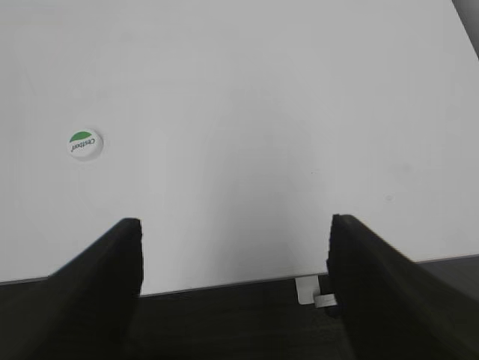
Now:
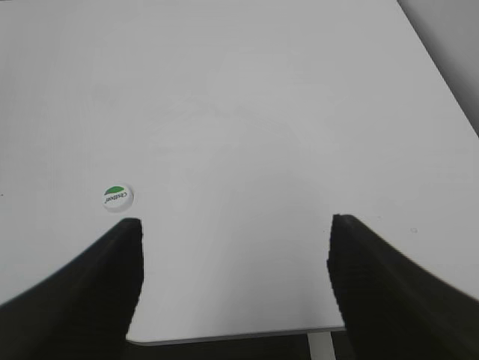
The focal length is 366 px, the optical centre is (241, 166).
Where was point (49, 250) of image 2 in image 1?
[15, 206]
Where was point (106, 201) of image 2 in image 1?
[72, 149]
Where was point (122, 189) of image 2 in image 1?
[89, 135]
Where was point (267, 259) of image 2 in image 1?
[252, 207]
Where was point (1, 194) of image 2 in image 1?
out of view
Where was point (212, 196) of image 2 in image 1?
[190, 139]
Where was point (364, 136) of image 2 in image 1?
[358, 64]
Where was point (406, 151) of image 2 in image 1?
[402, 82]
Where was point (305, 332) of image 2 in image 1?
[293, 277]
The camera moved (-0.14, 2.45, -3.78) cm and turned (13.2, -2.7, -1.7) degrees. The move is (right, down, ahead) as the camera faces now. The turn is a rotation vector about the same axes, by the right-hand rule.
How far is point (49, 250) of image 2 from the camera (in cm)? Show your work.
Same point in image 1: (15, 206)
Lens distortion: small
Corrected for the turn = (15, 206) rotated by (-13.2, 2.7, 1.7) degrees = (25, 286)
Parallax in y = 286 - 250 = 36 px
Pixels from centre = 286 - 166 = 120 px
Depth = (focal length * move down - pixels from centre * move ahead) / parallax = (366 * 2.45 - 120 * (-3.78)) / 36 = (896.7 - (-453.6)) / 36 = 1350.3 / 36 = 37.5 cm
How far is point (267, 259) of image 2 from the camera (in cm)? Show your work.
Same point in image 1: (252, 207)
Lens distortion: small
Corrected for the turn = (252, 207) rotated by (-13.2, 2.7, 1.7) degrees = (268, 297)
Parallax in y = 297 - 259 = 38 px
Pixels from centre = 297 - 166 = 131 px
Depth = (focal length * move down - pixels from centre * move ahead) / parallax = (366 * 2.45 - 131 * (-3.78)) / 38 = (896.7 - (-495.18)) / 38 = 1391.88 / 38 = 36.6 cm
